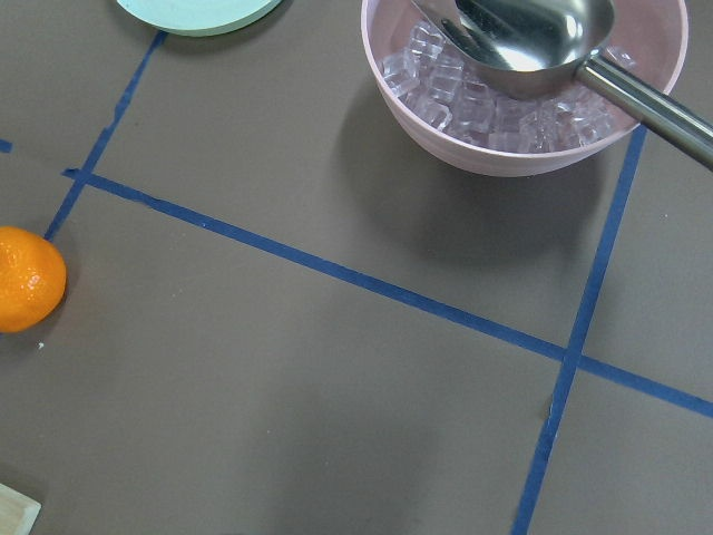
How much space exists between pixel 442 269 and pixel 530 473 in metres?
0.150

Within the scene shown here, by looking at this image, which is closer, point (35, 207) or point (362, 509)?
point (362, 509)

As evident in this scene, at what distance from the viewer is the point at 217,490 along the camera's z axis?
1.158ft

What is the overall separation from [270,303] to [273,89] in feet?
0.587

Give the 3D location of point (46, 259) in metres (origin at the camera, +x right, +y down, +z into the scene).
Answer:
(-0.225, -0.005, 0.371)

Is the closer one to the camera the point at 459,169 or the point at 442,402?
the point at 442,402

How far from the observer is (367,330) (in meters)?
0.372

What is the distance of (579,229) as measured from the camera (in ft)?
1.246

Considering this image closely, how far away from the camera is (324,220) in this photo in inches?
15.54

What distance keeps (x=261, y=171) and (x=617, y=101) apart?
0.253 meters

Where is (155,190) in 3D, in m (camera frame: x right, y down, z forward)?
(-0.161, -0.060, 0.410)

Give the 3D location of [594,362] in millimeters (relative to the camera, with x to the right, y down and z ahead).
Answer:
(164, 67, 357)

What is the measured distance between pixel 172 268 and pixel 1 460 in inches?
7.10

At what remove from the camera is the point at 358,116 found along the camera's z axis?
1.359 feet

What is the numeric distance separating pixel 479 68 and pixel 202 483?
32.9cm

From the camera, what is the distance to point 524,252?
14.90 inches

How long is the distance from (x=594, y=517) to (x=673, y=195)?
9.25 inches

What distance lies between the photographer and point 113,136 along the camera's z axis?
0.425 metres

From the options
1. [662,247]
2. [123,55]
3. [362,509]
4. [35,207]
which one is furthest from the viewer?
[123,55]

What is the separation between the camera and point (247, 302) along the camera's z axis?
1.257 ft

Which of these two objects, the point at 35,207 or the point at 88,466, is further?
the point at 35,207

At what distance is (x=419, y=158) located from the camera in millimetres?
402

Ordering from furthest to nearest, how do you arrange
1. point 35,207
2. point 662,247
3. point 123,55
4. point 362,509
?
1. point 123,55
2. point 35,207
3. point 662,247
4. point 362,509
